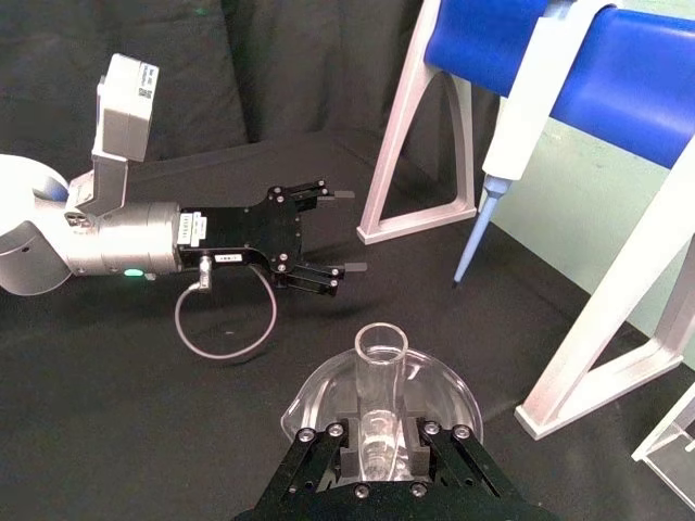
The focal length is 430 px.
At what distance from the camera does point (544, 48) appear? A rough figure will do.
0.26 m.
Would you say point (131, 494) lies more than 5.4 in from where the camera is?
Yes.
